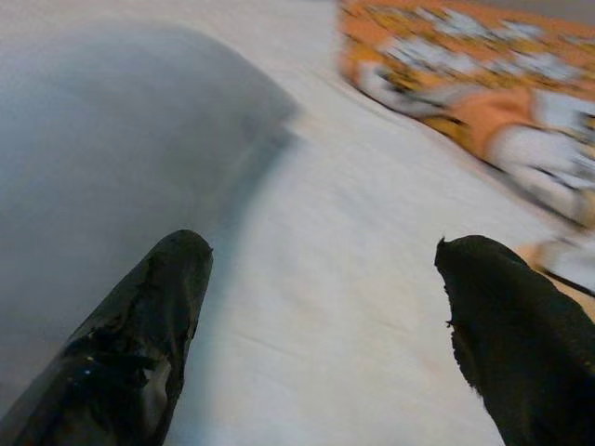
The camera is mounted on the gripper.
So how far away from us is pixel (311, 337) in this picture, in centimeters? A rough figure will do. Estimated at 29 centimeters.
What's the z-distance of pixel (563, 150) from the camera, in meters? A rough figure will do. 0.45 meters.
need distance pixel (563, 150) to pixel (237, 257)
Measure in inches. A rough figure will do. My estimate is 16 inches.
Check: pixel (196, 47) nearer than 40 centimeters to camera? Yes
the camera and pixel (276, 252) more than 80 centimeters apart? No
